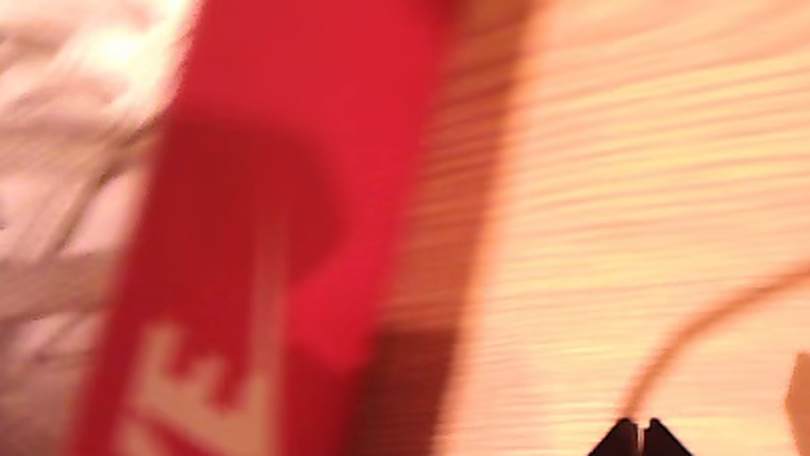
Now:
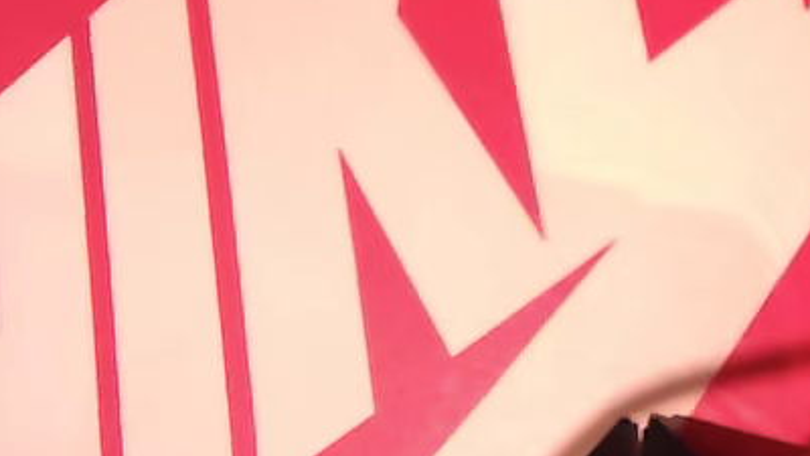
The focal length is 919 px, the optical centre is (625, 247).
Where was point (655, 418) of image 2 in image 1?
moved
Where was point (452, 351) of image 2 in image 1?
out of view
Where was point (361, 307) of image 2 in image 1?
out of view
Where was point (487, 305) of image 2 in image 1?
out of view
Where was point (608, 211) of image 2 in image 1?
out of view
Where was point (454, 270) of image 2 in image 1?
out of view
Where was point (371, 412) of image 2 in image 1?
out of view
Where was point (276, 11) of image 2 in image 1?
out of view
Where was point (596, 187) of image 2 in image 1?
out of view
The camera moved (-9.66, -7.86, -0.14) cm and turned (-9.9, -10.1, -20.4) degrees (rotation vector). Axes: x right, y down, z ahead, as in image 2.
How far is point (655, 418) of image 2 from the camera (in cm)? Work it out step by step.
Same point in image 1: it moved, so can't triangulate
Estimated depth ≈ 12.9 cm
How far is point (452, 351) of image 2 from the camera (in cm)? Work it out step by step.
Same point in image 1: out of view, so can't triangulate
Estimated depth ≈ 15.0 cm
